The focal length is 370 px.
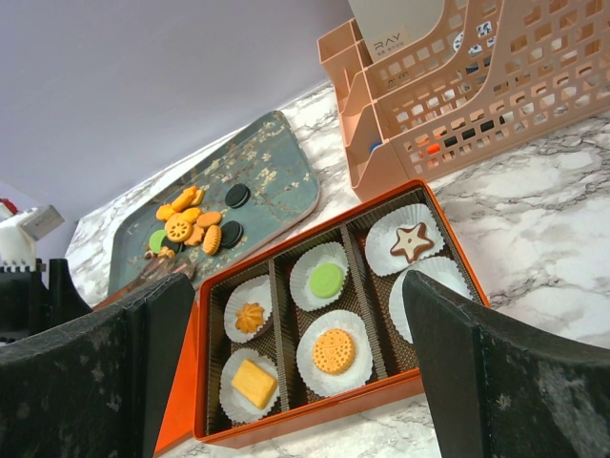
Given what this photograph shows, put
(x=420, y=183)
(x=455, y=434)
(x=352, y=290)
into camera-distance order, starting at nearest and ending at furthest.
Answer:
(x=455, y=434) < (x=420, y=183) < (x=352, y=290)

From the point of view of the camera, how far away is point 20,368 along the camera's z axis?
0.063 meters

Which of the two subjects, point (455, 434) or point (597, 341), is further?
point (597, 341)

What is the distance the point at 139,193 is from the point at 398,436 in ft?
2.589

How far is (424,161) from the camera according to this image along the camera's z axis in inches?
17.77

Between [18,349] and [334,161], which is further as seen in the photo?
[334,161]

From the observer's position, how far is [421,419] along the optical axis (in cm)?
34.0

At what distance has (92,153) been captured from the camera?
2.782ft

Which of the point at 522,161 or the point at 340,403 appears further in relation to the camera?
the point at 522,161

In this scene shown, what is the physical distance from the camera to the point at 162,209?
28.99 inches

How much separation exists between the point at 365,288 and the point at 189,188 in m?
0.460

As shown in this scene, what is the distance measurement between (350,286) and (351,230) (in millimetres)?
67

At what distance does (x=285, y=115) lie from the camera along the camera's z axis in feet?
2.429

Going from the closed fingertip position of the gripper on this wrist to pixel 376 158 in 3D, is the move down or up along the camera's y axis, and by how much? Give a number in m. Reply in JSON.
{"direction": "up", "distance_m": 0.105}

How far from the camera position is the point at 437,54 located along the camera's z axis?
50.4 cm

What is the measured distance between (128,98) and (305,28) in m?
0.380

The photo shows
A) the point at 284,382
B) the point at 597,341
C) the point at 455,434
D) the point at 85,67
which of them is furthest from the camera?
the point at 85,67

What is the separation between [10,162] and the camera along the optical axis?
85.9cm

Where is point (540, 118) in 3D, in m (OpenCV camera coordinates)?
(0.256, -0.124, 0.406)

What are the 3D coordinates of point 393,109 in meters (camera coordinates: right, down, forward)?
(0.110, -0.158, 0.482)

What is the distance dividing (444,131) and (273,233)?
10.77 inches

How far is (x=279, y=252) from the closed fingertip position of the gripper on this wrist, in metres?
0.328

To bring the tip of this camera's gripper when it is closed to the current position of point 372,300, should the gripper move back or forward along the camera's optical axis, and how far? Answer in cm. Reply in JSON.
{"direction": "forward", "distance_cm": 24.5}

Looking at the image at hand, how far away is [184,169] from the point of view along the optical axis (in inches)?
33.00

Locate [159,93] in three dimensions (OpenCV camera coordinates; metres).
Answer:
(-0.295, -0.276, 0.738)

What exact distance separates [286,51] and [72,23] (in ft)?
1.197

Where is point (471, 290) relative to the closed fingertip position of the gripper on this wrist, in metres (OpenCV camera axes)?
(0.155, 0.034, 0.190)
